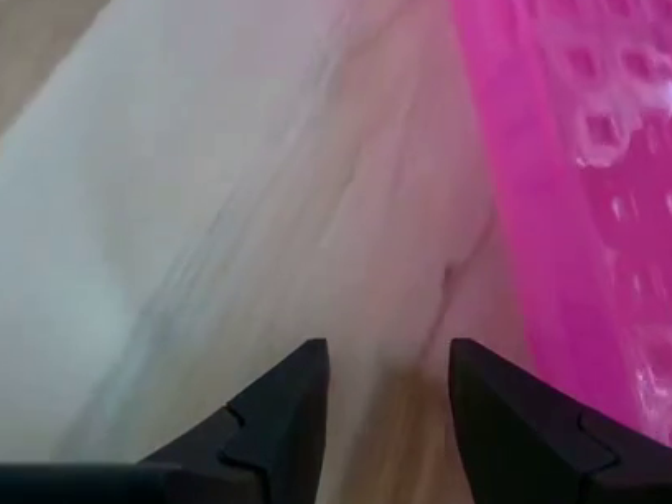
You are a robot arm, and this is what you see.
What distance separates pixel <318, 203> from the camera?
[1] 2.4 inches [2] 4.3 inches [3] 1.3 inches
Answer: [2]
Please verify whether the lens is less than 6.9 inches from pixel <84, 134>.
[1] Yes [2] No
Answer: [1]
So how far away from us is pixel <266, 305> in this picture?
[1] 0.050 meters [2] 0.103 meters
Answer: [2]
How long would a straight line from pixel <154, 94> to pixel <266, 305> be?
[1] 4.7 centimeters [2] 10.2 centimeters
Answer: [1]
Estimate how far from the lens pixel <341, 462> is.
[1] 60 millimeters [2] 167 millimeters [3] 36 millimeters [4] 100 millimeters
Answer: [4]
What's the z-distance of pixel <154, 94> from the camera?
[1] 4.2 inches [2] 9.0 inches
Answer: [1]
